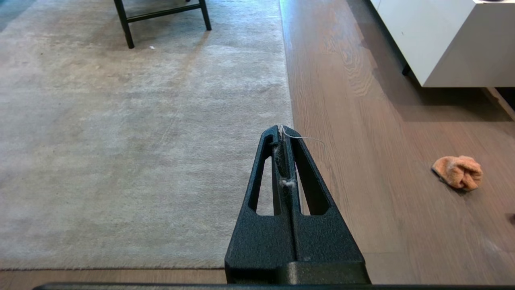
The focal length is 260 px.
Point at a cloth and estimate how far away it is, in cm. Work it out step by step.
Pixel: (459, 172)
Edges: (454, 188), (460, 155)
Apparent span = sqrt((460 - 454)**2 + (188 - 155)**2) = 34 px
True span ~ 10.3 cm
Distance = focal length * true span / apparent span = 260 * 10.3 / 34 = 78.8 cm
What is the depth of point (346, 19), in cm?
145.6
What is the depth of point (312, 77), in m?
1.140
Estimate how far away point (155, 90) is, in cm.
107.8
